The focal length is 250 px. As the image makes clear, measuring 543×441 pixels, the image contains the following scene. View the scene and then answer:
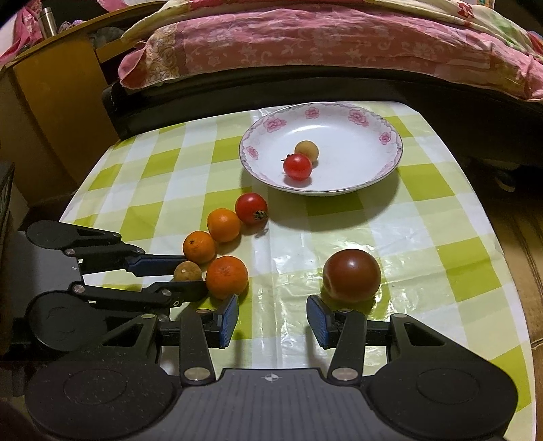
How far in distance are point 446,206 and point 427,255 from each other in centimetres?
6.8

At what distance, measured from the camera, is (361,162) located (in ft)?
0.839

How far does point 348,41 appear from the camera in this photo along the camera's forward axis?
275mm

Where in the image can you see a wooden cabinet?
[51,112]

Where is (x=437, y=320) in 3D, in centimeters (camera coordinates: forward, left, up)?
(15.5, -12.5, -6.1)

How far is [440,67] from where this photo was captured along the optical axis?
264mm

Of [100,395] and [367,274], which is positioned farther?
[367,274]

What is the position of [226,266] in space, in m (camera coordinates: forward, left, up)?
(0.187, 0.036, -0.020)

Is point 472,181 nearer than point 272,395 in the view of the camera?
No

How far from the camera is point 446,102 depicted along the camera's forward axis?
0.305 m

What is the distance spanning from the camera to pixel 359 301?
161 millimetres

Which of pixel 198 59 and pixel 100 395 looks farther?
pixel 198 59

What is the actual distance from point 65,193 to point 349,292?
88.4cm

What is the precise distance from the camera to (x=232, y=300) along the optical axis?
0.128 meters

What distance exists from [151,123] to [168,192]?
0.203 metres

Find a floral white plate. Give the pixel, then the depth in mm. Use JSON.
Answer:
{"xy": [390, 159], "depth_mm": 224}

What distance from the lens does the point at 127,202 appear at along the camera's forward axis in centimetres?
28.9

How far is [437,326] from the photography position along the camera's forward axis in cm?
15.2

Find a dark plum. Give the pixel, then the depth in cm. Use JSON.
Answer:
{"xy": [351, 280], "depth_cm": 15.6}

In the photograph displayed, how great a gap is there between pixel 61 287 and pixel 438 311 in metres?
0.259
